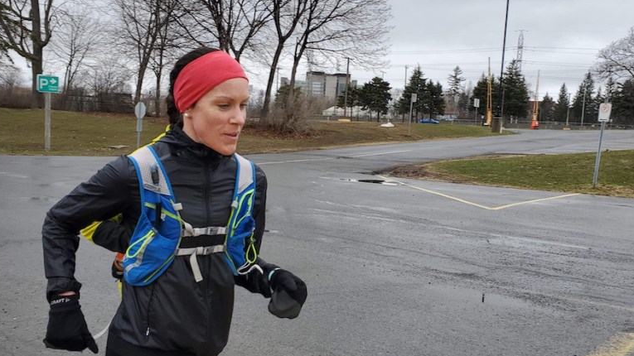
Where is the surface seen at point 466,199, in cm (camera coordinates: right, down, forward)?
(347, 52, 1270)

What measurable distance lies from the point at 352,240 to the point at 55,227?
5978 mm

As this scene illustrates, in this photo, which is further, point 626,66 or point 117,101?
point 626,66

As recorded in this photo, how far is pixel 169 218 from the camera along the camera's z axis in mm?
1861

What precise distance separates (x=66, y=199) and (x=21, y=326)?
2.69 m

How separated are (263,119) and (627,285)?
30724mm

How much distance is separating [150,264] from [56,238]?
0.37 meters

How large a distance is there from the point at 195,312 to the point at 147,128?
34.7m

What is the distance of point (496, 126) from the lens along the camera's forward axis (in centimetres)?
4836

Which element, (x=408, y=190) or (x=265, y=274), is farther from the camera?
(x=408, y=190)

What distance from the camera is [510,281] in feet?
19.4

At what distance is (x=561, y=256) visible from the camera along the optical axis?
286 inches

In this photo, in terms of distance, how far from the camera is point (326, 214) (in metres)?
9.78

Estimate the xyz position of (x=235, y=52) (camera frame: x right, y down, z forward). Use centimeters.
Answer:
(-537, -827, 3575)

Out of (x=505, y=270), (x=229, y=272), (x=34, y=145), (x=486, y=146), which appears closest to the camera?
(x=229, y=272)

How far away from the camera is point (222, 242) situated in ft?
6.40

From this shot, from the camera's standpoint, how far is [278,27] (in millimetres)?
35946

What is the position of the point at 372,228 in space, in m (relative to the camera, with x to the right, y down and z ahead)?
(0.88, 0.81, 8.60)

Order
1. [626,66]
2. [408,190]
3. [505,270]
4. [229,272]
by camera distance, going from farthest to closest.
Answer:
[626,66], [408,190], [505,270], [229,272]

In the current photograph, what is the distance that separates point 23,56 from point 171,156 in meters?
36.3

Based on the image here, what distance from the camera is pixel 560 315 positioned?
4863 millimetres

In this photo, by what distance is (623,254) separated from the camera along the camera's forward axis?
748 cm

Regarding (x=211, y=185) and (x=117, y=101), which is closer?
(x=211, y=185)
